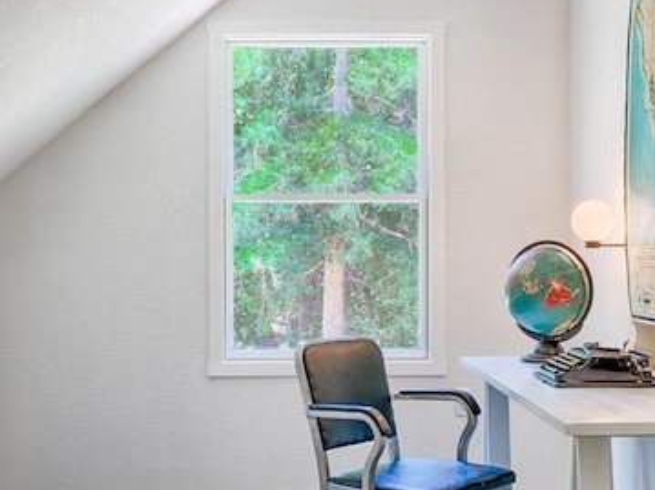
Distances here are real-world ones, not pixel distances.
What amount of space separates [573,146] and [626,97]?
0.84 meters

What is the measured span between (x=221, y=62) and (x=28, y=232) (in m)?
1.19

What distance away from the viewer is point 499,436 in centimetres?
376

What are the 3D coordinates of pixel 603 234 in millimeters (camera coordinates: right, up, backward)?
(1022, 39, -3719)

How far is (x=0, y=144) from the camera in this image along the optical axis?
401 centimetres

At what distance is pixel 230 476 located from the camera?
4553mm

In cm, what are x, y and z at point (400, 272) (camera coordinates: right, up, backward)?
(35, -13, -471)

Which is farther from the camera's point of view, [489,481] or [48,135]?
[48,135]

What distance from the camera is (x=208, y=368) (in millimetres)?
4552

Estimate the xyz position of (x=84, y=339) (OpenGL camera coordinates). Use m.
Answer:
(-1.13, -0.44, -4.54)

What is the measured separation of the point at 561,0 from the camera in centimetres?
464

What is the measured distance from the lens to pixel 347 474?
3325 mm

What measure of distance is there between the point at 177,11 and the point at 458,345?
6.41 feet

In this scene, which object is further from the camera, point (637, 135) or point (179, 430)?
point (179, 430)

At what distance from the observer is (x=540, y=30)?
4639 mm

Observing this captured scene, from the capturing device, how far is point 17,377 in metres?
4.53

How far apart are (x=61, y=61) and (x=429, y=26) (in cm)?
180

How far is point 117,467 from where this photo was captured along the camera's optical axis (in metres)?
4.53

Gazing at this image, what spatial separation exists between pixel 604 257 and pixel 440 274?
798 mm

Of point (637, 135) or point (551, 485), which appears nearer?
point (637, 135)

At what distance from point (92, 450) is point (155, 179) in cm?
130
